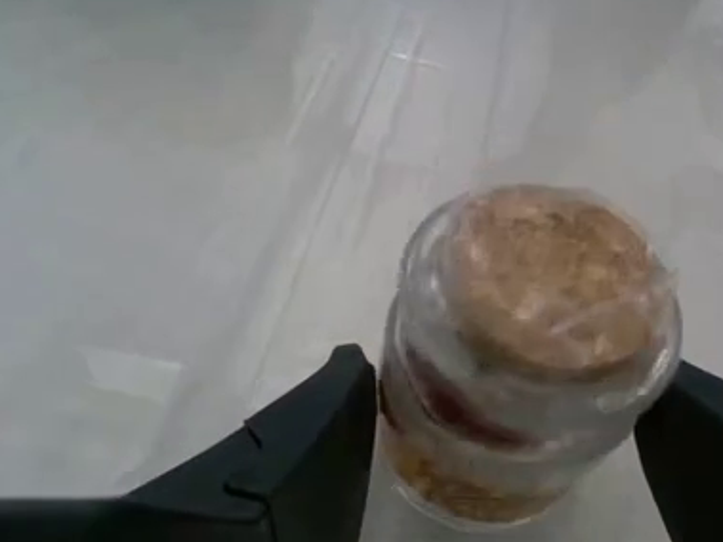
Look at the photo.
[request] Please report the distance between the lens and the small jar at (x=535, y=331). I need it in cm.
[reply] ~7.8 cm
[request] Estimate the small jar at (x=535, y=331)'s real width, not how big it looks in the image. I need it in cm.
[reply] ~4.1 cm
